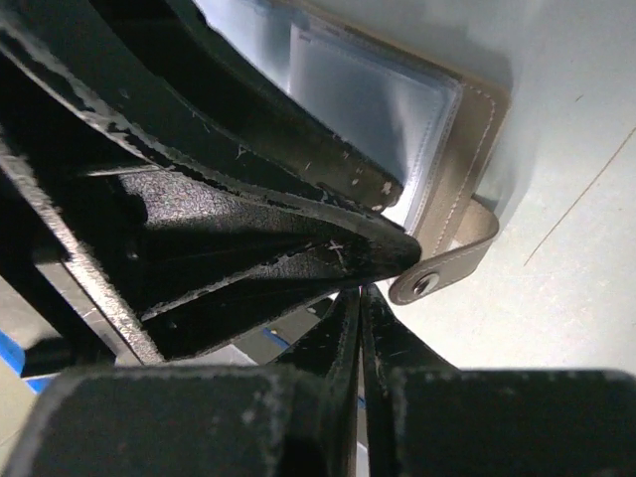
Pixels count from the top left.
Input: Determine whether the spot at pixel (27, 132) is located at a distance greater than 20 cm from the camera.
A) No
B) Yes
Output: A)
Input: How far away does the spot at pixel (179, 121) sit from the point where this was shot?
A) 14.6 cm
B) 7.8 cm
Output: B)
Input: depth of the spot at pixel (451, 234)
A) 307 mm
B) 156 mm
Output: B)
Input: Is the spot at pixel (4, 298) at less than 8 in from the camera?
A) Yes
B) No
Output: A)
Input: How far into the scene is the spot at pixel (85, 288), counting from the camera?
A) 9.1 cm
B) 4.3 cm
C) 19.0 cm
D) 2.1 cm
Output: A)
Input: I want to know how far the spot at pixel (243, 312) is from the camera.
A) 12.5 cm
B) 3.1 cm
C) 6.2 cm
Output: A)
